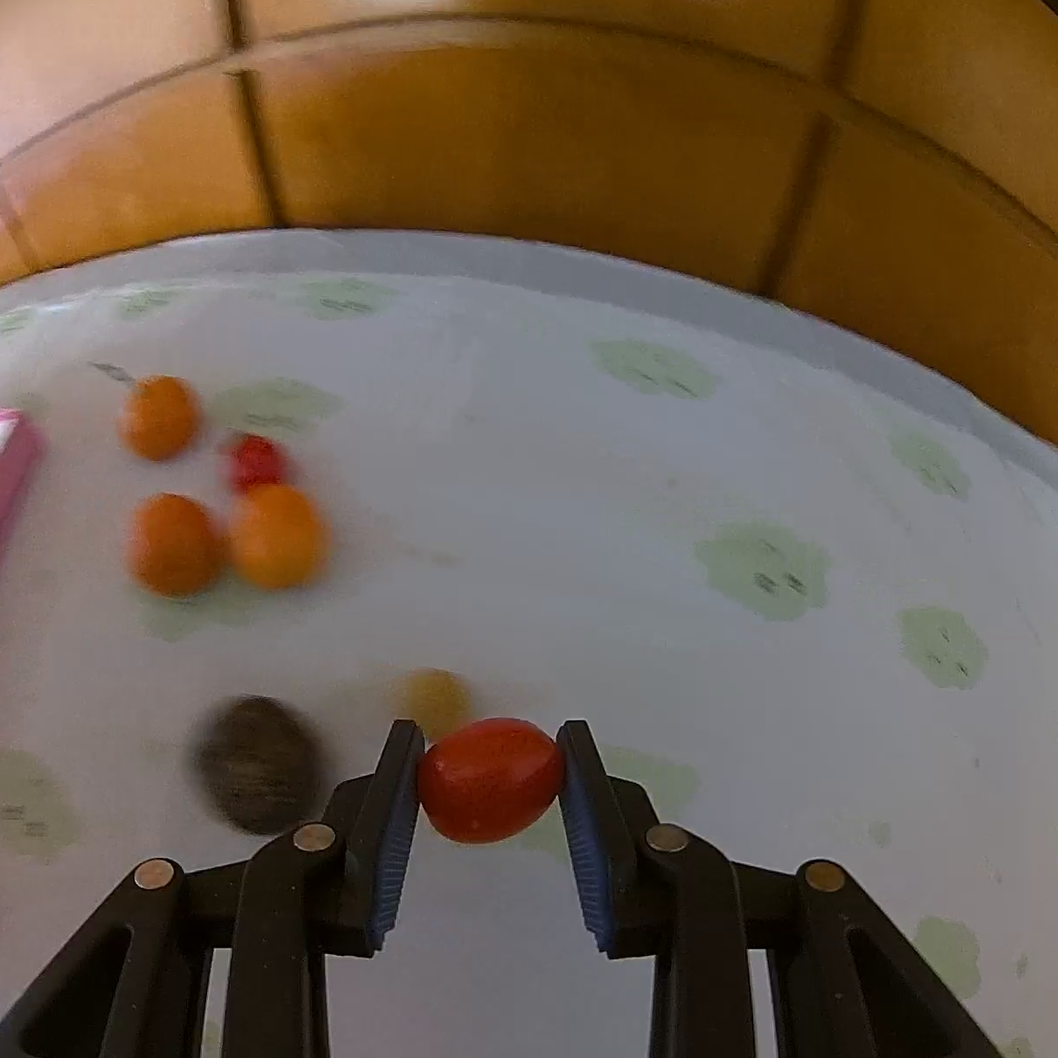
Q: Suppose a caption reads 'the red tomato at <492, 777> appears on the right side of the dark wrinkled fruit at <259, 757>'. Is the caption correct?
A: Yes.
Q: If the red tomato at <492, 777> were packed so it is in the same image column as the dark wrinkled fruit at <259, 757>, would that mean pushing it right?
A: No.
